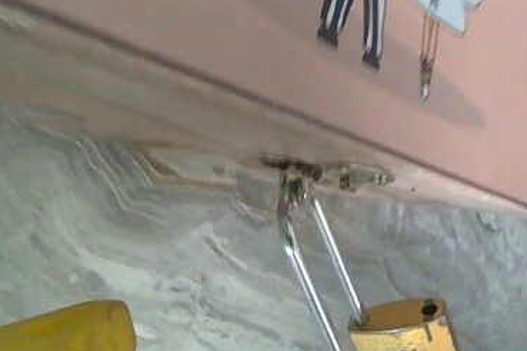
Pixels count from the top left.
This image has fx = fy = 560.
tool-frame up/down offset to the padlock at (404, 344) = 5.5 cm down
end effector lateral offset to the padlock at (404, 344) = 1.4 cm right
